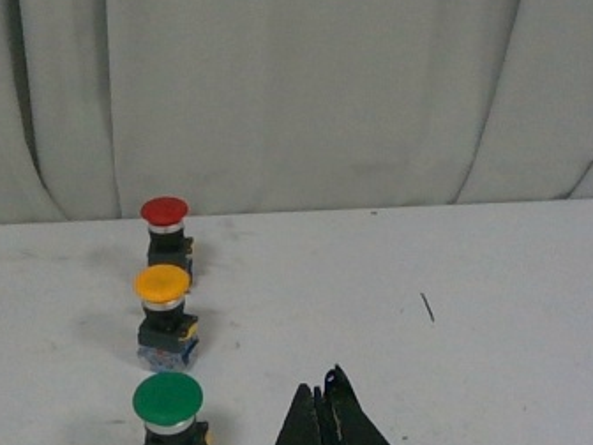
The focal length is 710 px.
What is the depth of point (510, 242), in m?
0.65
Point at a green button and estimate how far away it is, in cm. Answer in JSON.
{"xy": [170, 398], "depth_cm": 38.5}
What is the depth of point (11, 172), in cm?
65.0
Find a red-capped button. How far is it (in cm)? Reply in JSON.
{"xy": [166, 209], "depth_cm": 56.6}
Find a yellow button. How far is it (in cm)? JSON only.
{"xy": [161, 283], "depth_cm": 47.5}
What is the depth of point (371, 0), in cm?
56.7
